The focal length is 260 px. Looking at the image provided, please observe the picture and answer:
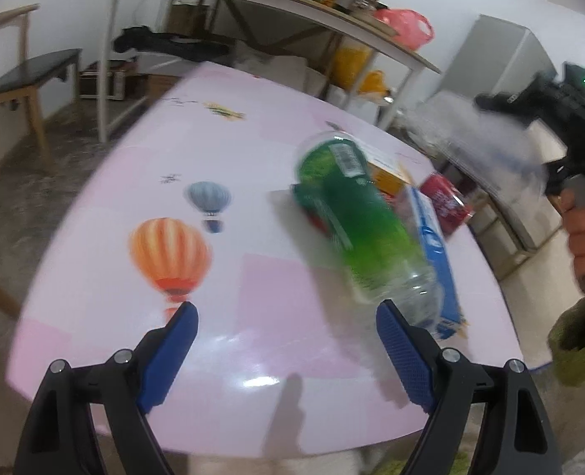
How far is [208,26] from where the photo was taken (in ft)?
4.325

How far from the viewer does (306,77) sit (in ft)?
3.949

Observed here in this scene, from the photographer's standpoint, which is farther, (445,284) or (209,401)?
(445,284)

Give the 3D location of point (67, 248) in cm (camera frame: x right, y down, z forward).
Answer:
(-16.6, 0.9, 13.6)

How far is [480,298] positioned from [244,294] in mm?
337

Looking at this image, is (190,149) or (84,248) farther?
(190,149)

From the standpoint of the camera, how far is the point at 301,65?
113.0cm

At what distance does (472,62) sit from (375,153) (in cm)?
208.5

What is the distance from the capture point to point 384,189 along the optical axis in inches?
13.87

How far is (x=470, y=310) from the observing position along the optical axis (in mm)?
270

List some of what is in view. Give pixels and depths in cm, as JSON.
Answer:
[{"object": "green bottle", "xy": [354, 218], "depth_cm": 19.1}, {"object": "pink table", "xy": [119, 189], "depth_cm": 18.8}]

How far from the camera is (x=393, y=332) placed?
97mm

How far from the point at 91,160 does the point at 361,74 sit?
1.356 metres

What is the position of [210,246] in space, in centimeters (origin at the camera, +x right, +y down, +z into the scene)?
(-6.4, 0.7, 19.3)

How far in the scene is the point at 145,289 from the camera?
0.148 meters

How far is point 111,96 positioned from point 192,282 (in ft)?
5.100

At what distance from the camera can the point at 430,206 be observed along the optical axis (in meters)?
0.315

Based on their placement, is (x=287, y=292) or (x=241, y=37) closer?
(x=287, y=292)
